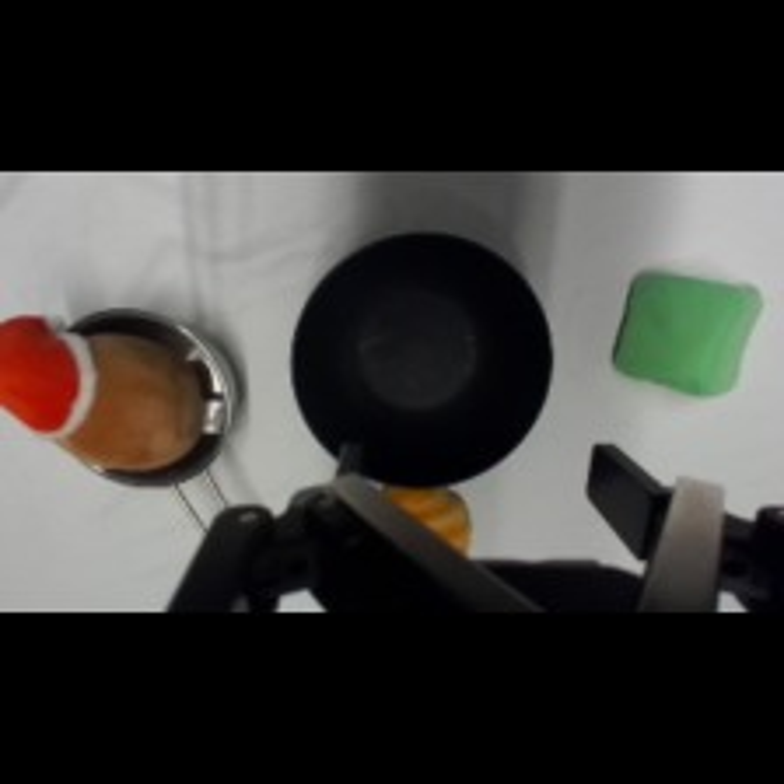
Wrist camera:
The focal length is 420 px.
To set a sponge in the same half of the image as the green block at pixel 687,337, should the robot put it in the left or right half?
right

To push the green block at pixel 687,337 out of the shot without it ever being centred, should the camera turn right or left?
left

